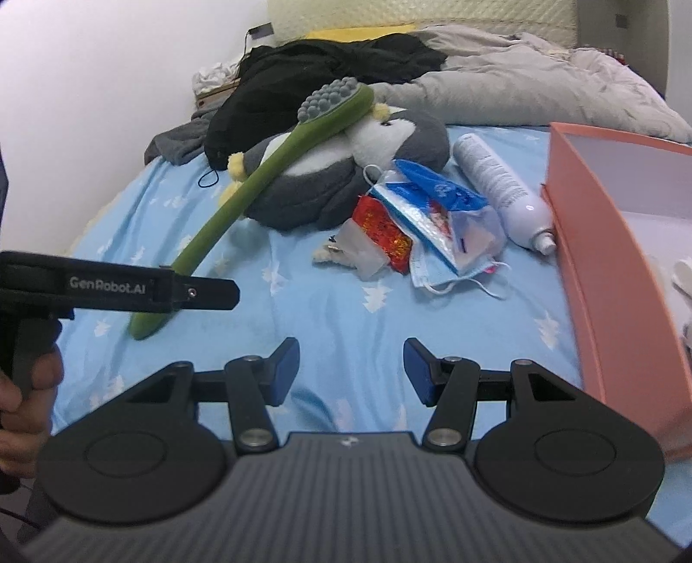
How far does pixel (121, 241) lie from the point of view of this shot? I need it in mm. about 515 millimeters
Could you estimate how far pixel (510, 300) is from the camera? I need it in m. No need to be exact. about 0.28 meters
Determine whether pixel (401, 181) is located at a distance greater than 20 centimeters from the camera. yep
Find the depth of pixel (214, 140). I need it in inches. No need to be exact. about 24 inches
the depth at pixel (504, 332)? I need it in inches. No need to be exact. about 10 inches
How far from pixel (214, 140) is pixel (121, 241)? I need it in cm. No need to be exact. about 29 centimeters
